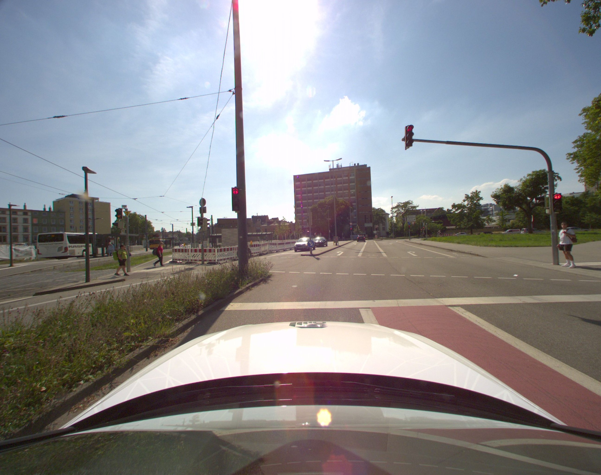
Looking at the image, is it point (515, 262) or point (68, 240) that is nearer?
point (515, 262)

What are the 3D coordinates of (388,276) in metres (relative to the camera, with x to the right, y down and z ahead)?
(3.10, 1.48, 8.30)

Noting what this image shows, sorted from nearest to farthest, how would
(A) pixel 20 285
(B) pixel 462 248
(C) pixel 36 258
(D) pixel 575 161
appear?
(A) pixel 20 285
(B) pixel 462 248
(D) pixel 575 161
(C) pixel 36 258

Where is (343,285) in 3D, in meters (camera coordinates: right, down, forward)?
(1.19, 1.50, 6.96)

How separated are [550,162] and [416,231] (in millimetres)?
74929

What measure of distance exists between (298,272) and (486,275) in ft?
22.9

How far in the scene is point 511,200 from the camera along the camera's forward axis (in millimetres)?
40182

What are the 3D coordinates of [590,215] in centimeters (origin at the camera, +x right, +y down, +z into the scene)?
(7727, -558, 6081)

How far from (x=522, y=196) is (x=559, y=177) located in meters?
5.06

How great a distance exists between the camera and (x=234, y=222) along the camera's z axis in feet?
203

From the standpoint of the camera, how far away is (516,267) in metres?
9.66

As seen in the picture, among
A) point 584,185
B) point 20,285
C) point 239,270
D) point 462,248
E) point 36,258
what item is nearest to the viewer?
point 239,270

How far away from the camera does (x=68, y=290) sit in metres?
8.12

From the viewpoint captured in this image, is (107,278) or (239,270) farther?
(107,278)

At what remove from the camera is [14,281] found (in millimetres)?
11182

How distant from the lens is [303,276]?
8779 millimetres

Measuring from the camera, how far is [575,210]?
74.9 metres

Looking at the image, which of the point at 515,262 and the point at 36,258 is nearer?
the point at 515,262

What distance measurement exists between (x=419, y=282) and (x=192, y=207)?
20022 millimetres

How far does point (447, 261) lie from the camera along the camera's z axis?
1228 cm

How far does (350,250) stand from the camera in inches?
919

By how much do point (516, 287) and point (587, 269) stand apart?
548 cm

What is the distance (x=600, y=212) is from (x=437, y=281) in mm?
110249
